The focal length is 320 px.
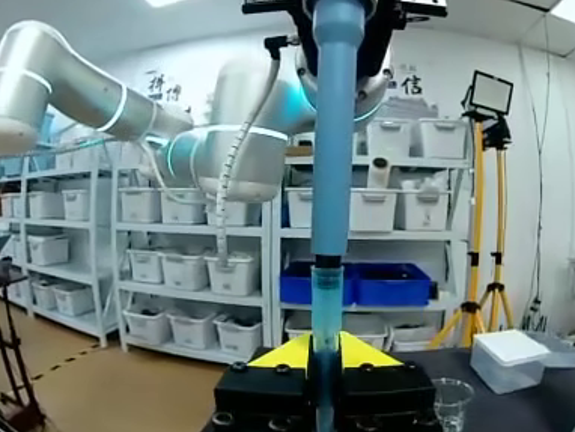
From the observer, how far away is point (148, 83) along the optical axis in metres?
2.616

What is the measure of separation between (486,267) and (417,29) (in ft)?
6.586

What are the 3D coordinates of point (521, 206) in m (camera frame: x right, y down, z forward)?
(1.808, -0.076, 1.984)

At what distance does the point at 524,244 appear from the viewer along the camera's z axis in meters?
1.973

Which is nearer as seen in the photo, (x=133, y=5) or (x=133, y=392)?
(x=133, y=392)

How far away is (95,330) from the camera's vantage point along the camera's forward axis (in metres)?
2.118

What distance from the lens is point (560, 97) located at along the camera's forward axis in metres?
1.901

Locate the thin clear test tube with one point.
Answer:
[321, 410]

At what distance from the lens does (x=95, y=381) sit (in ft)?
5.045

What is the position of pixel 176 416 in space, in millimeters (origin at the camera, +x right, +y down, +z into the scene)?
(-610, 1028, 1345)

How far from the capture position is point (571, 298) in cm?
187.0

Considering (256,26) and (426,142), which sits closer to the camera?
(426,142)

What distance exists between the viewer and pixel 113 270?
206.6cm

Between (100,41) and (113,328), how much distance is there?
8.614 feet

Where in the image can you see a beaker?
[449,407]

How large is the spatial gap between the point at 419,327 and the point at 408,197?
2.946 feet

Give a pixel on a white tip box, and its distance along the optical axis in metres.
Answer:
[508, 357], 0.375 metres

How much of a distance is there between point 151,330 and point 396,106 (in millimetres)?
2390

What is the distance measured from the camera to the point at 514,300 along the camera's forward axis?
6.502 feet

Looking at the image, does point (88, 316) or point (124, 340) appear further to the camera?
point (88, 316)
